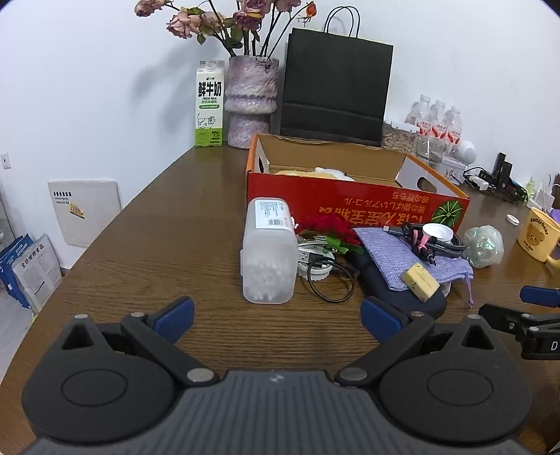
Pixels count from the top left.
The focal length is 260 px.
Depth reading at the wooden tabletop near (146, 245), in inches?

10.9 inches

Find the depth of the red carton near (350, 198). (Unit: inches)

12.2 inches

Depth comparison between the cotton-swab box near (268, 250) and the surface at (383, 173): which is farther?

The surface at (383, 173)

How far away from the viewer does the surface at (321, 81) sit, in inches?

21.5 inches

State how much farther from the camera the surface at (369, 55) is than the surface at (315, 239). (Unit: inches)

9.1 inches

